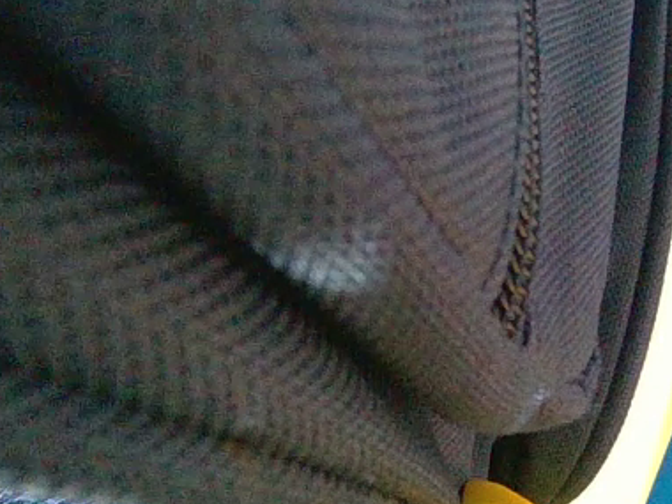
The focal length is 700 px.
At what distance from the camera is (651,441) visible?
0.656m

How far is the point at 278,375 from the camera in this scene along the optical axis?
0.201 feet

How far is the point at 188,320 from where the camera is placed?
5.5 centimetres

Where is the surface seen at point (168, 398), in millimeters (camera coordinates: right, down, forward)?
(-12, 11, 54)

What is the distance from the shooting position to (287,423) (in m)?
0.062

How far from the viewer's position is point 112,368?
2.01 inches

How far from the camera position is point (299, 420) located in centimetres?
6.3

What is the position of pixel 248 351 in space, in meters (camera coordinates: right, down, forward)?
(-0.007, 0.008, 0.059)

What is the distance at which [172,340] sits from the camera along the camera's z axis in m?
0.054

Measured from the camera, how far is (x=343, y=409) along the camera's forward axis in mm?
68

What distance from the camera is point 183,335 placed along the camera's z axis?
0.055m
